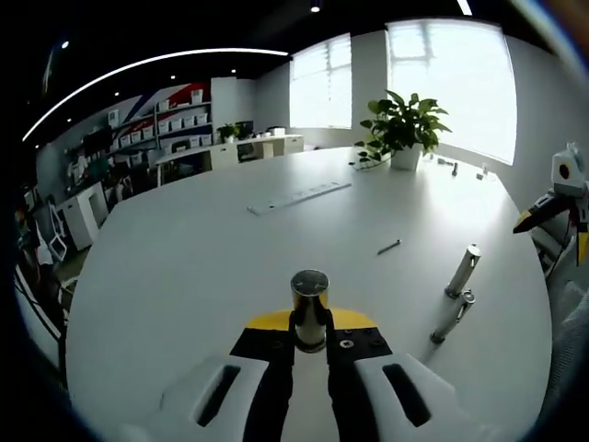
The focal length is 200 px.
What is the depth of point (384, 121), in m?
0.696
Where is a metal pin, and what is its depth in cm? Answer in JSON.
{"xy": [310, 288], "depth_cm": 9.7}
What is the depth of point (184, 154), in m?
2.274
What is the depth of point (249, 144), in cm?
372.3
